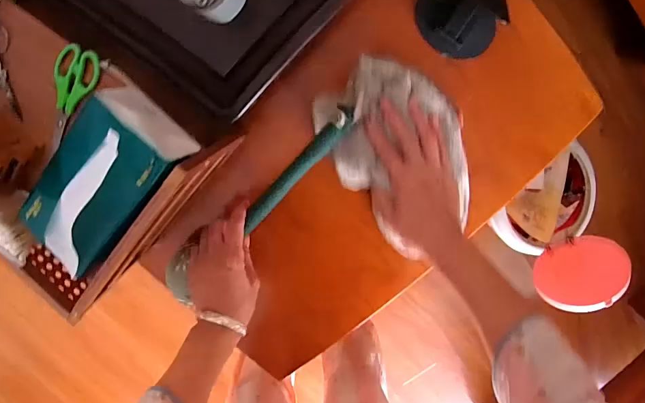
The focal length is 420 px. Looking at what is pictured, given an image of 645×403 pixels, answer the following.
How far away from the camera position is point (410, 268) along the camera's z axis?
0.553 m

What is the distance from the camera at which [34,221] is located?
11.85 inches

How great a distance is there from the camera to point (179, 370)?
380 mm

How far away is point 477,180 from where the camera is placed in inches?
19.16

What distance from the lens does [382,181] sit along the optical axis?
46.0 centimetres

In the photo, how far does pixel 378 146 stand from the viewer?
1.520ft
